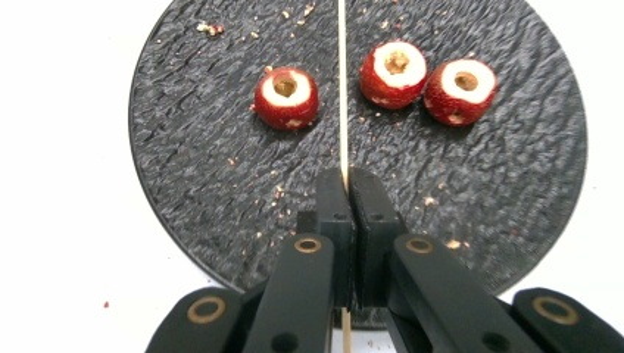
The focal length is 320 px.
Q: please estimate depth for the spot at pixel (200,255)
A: Close to 12.1 cm.
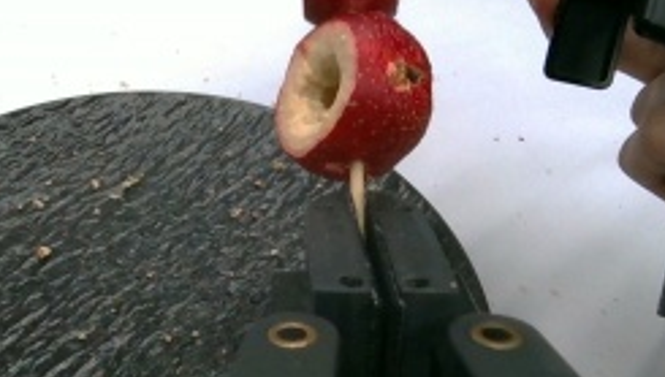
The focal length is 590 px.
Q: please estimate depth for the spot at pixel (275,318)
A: Close to 7.5 cm.
